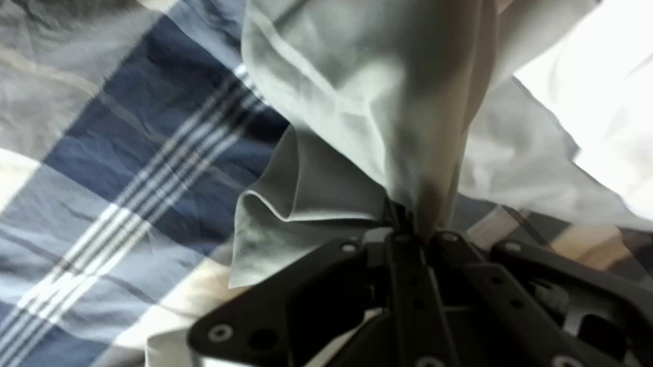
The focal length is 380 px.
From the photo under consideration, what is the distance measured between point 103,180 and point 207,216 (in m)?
0.093

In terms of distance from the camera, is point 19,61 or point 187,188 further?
point 187,188

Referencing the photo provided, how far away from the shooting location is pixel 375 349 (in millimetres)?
84

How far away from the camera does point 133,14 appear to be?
0.851 feet

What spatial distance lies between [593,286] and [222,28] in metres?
0.269

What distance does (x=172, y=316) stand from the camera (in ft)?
1.402

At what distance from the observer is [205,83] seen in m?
0.301

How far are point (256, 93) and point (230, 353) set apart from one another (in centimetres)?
25.8

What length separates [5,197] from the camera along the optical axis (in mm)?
315

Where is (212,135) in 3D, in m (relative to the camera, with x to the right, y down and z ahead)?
(-0.097, -0.040, 0.327)

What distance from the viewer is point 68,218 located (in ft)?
1.110

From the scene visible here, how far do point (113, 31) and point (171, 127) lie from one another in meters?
0.080

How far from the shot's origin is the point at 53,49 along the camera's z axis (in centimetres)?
25.7

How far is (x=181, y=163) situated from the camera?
333mm

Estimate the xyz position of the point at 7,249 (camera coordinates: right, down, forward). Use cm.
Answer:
(-28.1, 5.8, 34.2)

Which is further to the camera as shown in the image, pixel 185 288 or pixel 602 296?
pixel 185 288

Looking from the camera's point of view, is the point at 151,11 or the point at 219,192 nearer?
the point at 151,11
